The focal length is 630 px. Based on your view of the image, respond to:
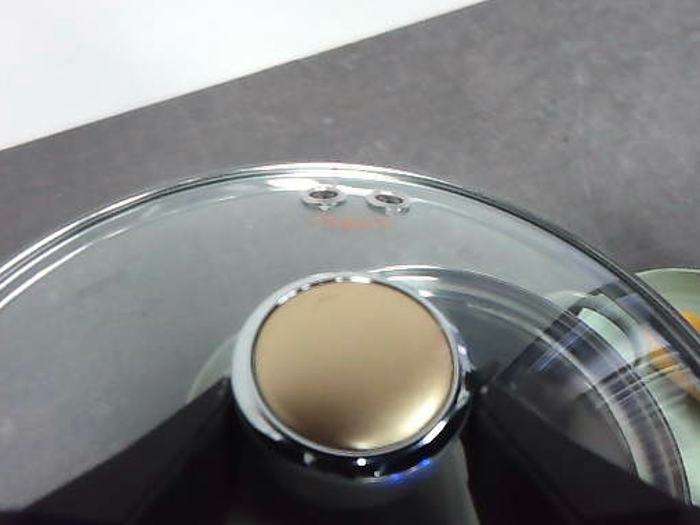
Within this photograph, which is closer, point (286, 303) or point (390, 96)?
point (286, 303)

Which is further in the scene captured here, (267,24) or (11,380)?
(267,24)

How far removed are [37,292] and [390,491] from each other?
12.0cm

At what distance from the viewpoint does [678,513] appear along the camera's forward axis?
0.057 m

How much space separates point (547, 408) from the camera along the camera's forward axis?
0.166 m

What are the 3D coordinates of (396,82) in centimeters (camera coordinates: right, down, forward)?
(5.8, -22.4, 77.8)

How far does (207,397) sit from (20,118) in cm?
67.5

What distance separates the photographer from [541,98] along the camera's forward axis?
74.5 cm

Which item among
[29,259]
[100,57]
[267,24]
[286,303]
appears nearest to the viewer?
[286,303]

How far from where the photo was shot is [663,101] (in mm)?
732

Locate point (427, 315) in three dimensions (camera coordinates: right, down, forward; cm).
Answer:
(1.5, 1.0, 11.8)

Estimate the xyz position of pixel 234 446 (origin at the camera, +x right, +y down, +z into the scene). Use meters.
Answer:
(-0.021, 0.033, 0.113)

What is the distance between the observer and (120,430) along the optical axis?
151 millimetres

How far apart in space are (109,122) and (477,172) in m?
0.423

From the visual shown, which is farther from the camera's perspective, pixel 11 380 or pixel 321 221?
pixel 321 221

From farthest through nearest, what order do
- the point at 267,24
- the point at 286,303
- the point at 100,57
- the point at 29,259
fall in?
the point at 267,24 > the point at 100,57 > the point at 29,259 > the point at 286,303

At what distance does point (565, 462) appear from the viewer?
0.090m

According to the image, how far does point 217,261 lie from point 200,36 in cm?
60.2

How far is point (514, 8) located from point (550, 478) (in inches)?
36.36

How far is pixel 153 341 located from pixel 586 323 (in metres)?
0.122

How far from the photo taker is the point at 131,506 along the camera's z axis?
80 millimetres

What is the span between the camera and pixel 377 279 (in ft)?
0.403

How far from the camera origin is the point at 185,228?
0.636 feet
